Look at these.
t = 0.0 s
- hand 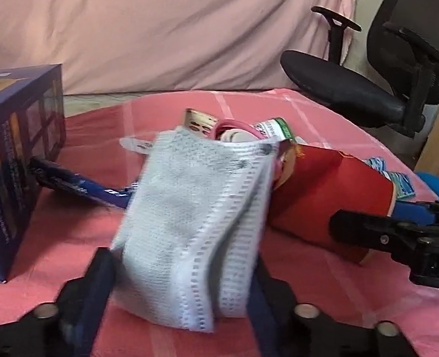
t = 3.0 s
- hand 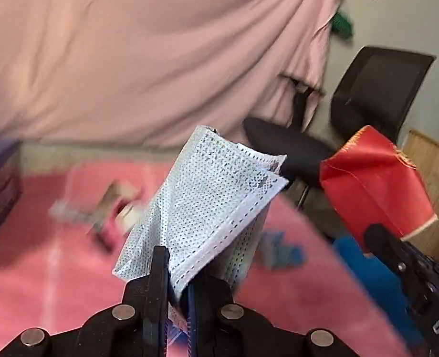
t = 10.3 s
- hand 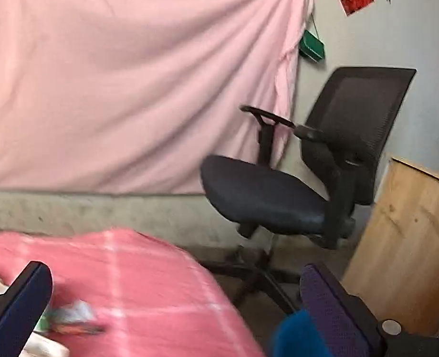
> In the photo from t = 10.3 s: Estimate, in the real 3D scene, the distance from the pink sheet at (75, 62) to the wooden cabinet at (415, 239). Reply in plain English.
Straight-line distance, the pink sheet at (75, 62) to the wooden cabinet at (415, 239): 120.0 cm.
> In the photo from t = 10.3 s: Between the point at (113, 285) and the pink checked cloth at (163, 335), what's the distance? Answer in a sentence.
The estimated distance from the pink checked cloth at (163, 335) to the point at (113, 285) is 8.1 cm.
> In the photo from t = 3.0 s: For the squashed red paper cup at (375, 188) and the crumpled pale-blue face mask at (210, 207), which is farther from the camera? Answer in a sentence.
Comparing how far the squashed red paper cup at (375, 188) and the crumpled pale-blue face mask at (210, 207) are from the camera, the farther is the squashed red paper cup.
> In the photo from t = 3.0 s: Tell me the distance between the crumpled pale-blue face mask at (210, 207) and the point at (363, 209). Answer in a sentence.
The distance from the crumpled pale-blue face mask at (210, 207) to the point at (363, 209) is 12.8 cm.
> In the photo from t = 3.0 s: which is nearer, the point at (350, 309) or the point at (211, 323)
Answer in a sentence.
Of the point at (350, 309) and the point at (211, 323), the camera is closer to the point at (211, 323).
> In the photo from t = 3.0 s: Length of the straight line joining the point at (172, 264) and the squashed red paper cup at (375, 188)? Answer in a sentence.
Measured point to point, the point at (172, 264) and the squashed red paper cup at (375, 188) are 14.3 cm apart.
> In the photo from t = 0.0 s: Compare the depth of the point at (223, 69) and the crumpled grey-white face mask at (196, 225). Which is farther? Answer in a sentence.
Between the point at (223, 69) and the crumpled grey-white face mask at (196, 225), the greater distance from the camera belongs to the point at (223, 69).
